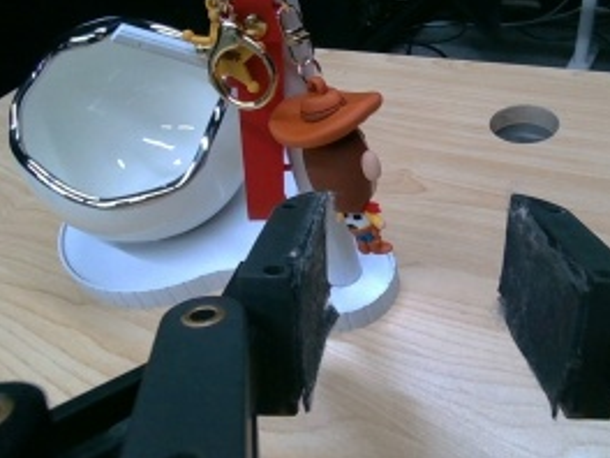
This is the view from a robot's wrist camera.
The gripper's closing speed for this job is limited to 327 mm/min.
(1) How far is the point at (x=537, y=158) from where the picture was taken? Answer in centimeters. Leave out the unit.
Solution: 32.2
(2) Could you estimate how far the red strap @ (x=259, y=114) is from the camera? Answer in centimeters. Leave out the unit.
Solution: 18.4
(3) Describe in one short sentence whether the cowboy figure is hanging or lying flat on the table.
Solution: The cowboy figure is hanging upright.
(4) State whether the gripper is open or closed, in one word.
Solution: Open
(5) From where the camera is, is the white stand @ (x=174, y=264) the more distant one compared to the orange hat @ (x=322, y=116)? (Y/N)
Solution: Y.
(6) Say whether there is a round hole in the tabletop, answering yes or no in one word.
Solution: Yes
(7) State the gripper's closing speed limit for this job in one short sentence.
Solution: The gripper's closing speed limit is 327 mm/min.
